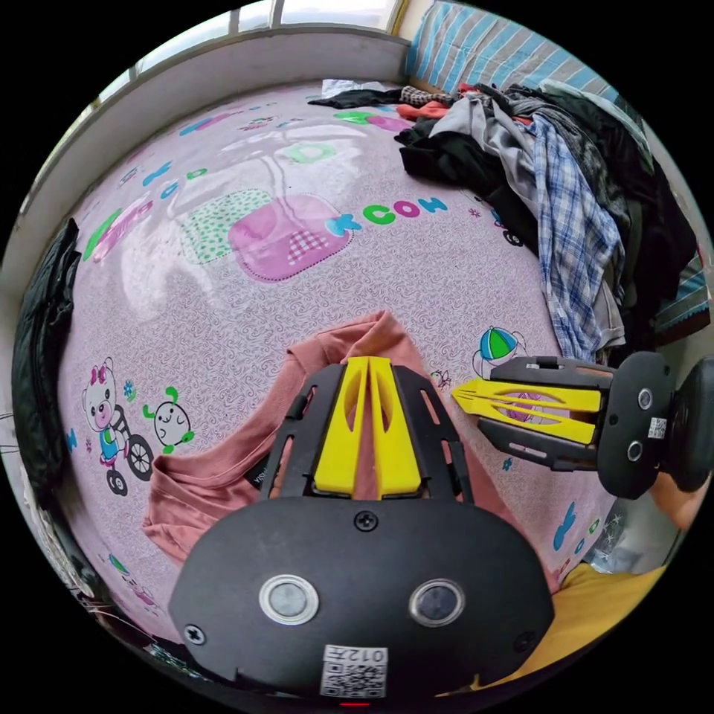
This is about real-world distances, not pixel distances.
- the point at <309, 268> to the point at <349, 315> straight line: 69 millimeters
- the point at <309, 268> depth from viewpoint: 203 millimeters
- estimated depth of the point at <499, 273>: 245 millimeters
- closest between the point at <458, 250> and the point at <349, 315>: the point at <349, 315>
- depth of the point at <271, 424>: 154 millimeters
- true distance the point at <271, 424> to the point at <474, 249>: 330 millimeters
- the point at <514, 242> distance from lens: 270 millimeters
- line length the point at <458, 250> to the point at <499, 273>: 72 millimeters
